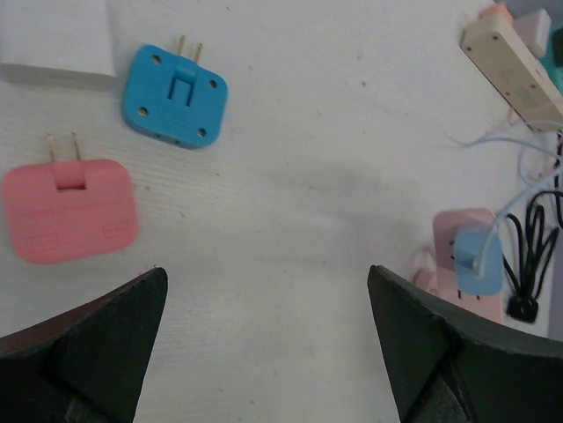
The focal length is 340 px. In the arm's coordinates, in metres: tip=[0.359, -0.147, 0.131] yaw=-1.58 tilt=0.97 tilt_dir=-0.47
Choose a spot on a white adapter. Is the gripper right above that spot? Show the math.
White adapter: at (55, 41)
Spot straight below the gripper: (184, 246)
Offset right in the image ~ -0.077 m
Offset up in the image ~ 0.113 m
Image right, in the arm's axes = (cos(yaw), sin(yaw)) = (cos(-1.58), sin(-1.58)) = (-0.009, -1.000)
Image up, in the arm's axes = (-sin(yaw), cos(yaw)) = (1.000, -0.009)
Move = offset right * image right + offset up * image up = -0.077 * (-0.009, -1.000) + 0.113 * (1.000, -0.009) = (0.114, 0.076) m
Goal = tip + move = (0.359, -0.147) + (0.114, 0.076) = (0.473, -0.071) m
Length of the move = sqrt(0.114**2 + 0.076**2) = 0.137 m
Lined up (within 0.02 m)? 0.137 >= 0.02, so no
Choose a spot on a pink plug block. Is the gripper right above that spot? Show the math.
Pink plug block: at (69, 211)
Spot straight below the gripper: (184, 246)
Offset right in the image ~ -0.071 m
Offset up in the image ~ 0.025 m
Image right, in the arm's axes = (cos(yaw), sin(yaw)) = (cos(-1.58), sin(-1.58)) = (-0.009, -1.000)
Image up, in the arm's axes = (-sin(yaw), cos(yaw)) = (1.000, -0.009)
Move = offset right * image right + offset up * image up = -0.071 * (-0.009, -1.000) + 0.025 * (1.000, -0.009) = (0.026, 0.071) m
Goal = tip + move = (0.359, -0.147) + (0.026, 0.071) = (0.385, -0.076) m
Length of the move = sqrt(0.026**2 + 0.071**2) = 0.076 m
Lined up (within 0.02 m)? 0.076 >= 0.02, so no
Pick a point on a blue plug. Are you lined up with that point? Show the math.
Blue plug: at (174, 100)
Spot straight below the gripper: (184, 246)
Offset right in the image ~ -0.012 m
Offset up in the image ~ 0.098 m
Image right, in the arm's axes = (cos(yaw), sin(yaw)) = (cos(-1.58), sin(-1.58)) = (-0.009, -1.000)
Image up, in the arm's axes = (-sin(yaw), cos(yaw)) = (1.000, -0.009)
Move = offset right * image right + offset up * image up = -0.012 * (-0.009, -1.000) + 0.098 * (1.000, -0.009) = (0.098, 0.011) m
Goal = tip + move = (0.359, -0.147) + (0.098, 0.011) = (0.457, -0.136) m
Length of the move = sqrt(0.098**2 + 0.011**2) = 0.099 m
Lined up (within 0.02 m)? 0.099 >= 0.02, so no
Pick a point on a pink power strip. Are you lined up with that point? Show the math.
Pink power strip: at (489, 308)
Spot straight below the gripper: (184, 246)
Offset right in the image ~ 0.173 m
Offset up in the image ~ -0.042 m
Image right, in the arm's axes = (cos(yaw), sin(yaw)) = (cos(-1.58), sin(-1.58)) = (-0.009, -1.000)
Image up, in the arm's axes = (-sin(yaw), cos(yaw)) = (1.000, -0.009)
Move = offset right * image right + offset up * image up = 0.173 * (-0.009, -1.000) + (-0.042) * (1.000, -0.009) = (-0.044, -0.173) m
Goal = tip + move = (0.359, -0.147) + (-0.044, -0.173) = (0.315, -0.320) m
Length of the move = sqrt((-0.044)**2 + (-0.173)**2) = 0.179 m
Lined up (within 0.02 m)? 0.179 >= 0.02, so no
